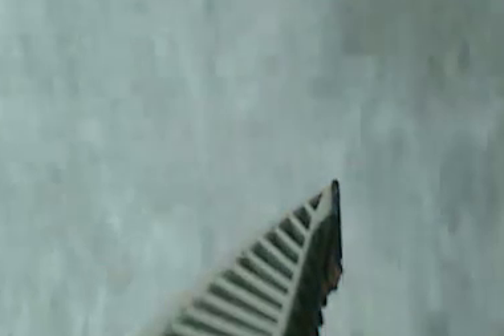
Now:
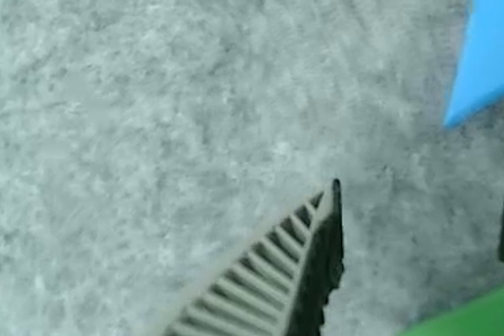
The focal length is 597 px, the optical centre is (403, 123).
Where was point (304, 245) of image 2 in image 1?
on the gripper
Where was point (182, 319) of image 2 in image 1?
on the gripper
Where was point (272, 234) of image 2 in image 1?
on the gripper
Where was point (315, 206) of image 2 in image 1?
on the gripper
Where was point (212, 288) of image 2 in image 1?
on the gripper
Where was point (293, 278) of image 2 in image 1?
on the gripper
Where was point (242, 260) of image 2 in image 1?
on the gripper
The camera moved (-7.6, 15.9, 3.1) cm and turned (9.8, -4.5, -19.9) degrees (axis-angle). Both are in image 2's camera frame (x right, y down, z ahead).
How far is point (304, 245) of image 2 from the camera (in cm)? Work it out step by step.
Match in image 1: it moves with the camera, so can't triangulate
Depth ≈ 10.7 cm
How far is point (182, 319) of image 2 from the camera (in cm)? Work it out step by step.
Match in image 1: it moves with the camera, so can't triangulate
Depth ≈ 8.9 cm
